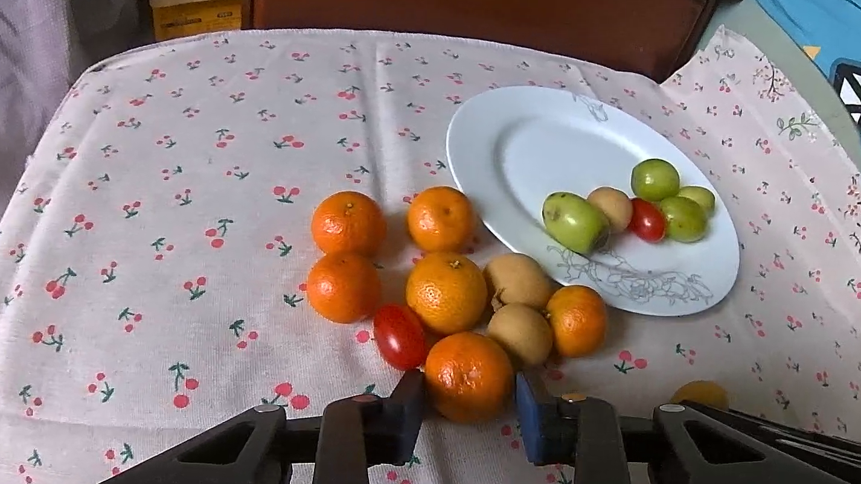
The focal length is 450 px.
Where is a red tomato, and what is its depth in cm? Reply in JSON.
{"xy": [397, 328], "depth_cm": 16.6}
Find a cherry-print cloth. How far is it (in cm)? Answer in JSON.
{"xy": [152, 257], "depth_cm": 16.8}
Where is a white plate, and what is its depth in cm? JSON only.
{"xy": [518, 146], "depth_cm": 27.9}
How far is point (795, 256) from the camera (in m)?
0.310
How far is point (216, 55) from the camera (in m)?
0.276
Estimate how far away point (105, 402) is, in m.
0.123
